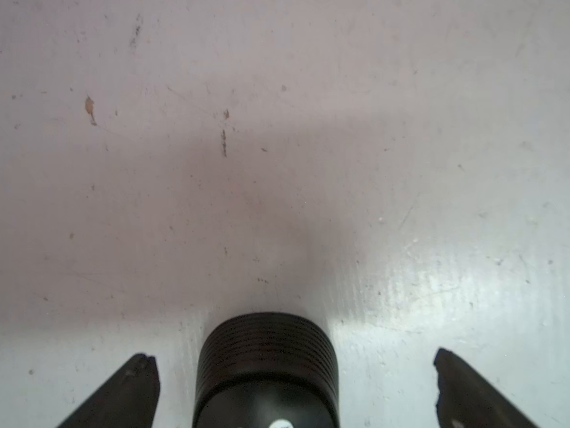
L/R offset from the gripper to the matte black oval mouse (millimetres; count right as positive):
-9
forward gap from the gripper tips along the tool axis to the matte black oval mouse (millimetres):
9
